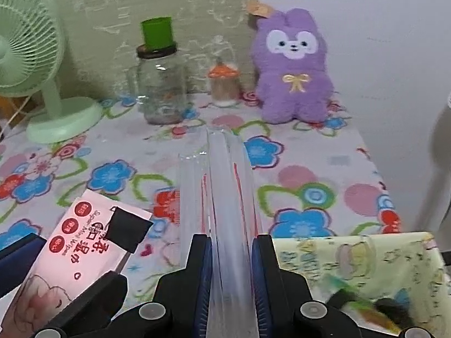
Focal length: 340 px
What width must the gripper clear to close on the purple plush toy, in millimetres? The purple plush toy is roughly 120 millimeters across.
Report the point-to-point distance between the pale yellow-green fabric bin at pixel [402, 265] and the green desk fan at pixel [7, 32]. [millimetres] The distance separating the pale yellow-green fabric bin at pixel [402, 265] and the green desk fan at pixel [7, 32] is roughly 586 millimeters.
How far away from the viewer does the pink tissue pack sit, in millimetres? From the viewpoint of this photo, the pink tissue pack is 130 millimeters away.
